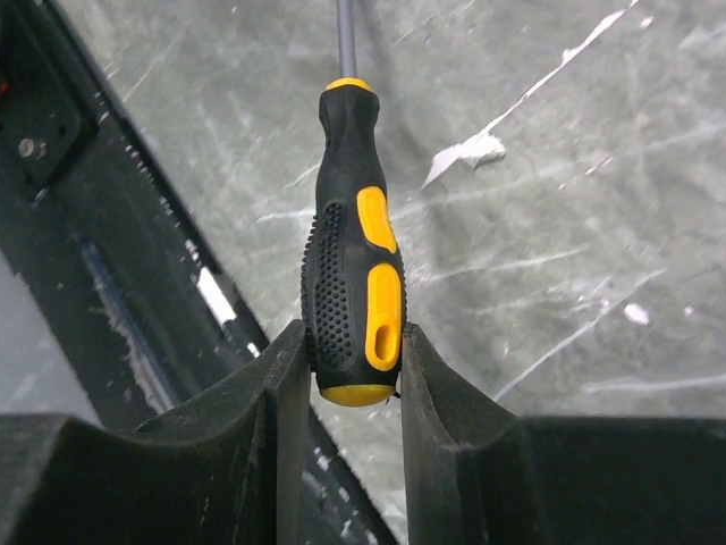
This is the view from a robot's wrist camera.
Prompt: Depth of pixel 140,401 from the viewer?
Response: roughly 0.266m

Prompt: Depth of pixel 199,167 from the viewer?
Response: roughly 0.244m

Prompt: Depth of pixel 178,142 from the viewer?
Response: roughly 0.249m

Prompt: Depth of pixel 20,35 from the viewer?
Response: roughly 0.278m

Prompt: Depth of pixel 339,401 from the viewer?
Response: roughly 0.130m

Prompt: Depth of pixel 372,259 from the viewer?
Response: roughly 0.135m

